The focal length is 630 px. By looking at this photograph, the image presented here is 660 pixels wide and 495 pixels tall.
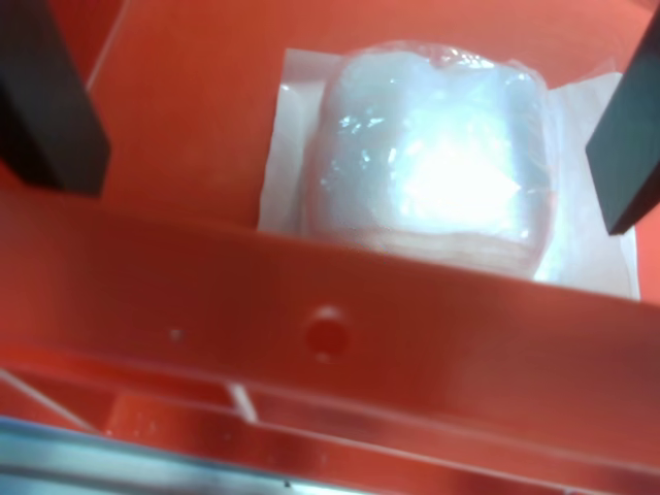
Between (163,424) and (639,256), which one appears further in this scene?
(639,256)

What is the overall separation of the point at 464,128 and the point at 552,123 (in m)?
0.044

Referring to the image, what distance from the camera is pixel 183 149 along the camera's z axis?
0.513ft

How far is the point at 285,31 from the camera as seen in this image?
0.174 metres

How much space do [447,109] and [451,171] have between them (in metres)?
0.014

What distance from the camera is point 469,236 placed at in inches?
4.69

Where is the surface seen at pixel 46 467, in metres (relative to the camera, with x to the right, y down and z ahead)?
(-0.058, 0.047, 0.130)

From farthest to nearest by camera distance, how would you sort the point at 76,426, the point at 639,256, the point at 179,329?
the point at 639,256
the point at 76,426
the point at 179,329

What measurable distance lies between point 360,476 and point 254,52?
11.2 centimetres

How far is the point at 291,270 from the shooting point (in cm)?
6.1

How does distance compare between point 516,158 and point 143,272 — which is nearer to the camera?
point 143,272

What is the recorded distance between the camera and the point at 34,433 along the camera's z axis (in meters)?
0.132

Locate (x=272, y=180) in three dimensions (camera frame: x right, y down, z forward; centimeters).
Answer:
(-1.4, -1.4, 14.9)

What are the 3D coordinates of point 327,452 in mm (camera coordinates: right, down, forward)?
(-1, 40, 118)

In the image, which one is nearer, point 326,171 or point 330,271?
point 330,271

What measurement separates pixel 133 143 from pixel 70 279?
4.06 inches

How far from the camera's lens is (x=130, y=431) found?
0.392 ft

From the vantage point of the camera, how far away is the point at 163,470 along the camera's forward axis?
0.131 metres

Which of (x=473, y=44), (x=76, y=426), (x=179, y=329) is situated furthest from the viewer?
(x=473, y=44)

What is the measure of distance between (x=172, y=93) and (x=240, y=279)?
0.380 feet

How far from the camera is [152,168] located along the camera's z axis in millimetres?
154

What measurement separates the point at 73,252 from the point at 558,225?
11.2 centimetres

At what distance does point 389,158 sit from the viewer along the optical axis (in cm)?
12.2
